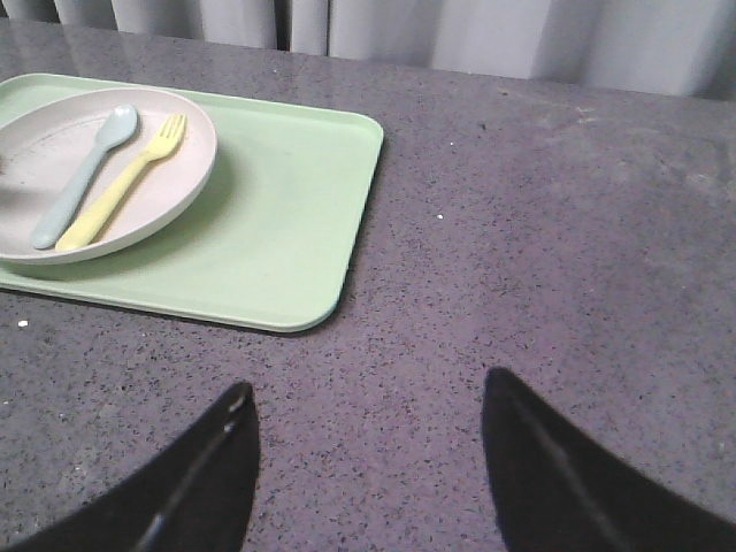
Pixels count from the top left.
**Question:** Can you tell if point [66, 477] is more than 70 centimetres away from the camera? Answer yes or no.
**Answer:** no

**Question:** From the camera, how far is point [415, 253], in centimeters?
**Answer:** Measured from the camera, point [415, 253] is 42 centimetres away.

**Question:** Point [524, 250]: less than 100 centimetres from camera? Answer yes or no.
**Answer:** yes

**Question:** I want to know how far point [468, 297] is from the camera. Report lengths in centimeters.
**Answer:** The distance between the camera and point [468, 297] comes out to 40 centimetres.

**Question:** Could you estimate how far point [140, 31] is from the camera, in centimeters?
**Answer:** From where the picture was taken, point [140, 31] is about 69 centimetres away.

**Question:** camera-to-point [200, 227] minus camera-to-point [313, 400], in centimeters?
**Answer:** Relative to the camera, point [200, 227] is deeper than point [313, 400] by 10 centimetres.

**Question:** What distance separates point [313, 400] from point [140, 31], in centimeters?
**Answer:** The vector from point [313, 400] to point [140, 31] has a length of 56 centimetres.

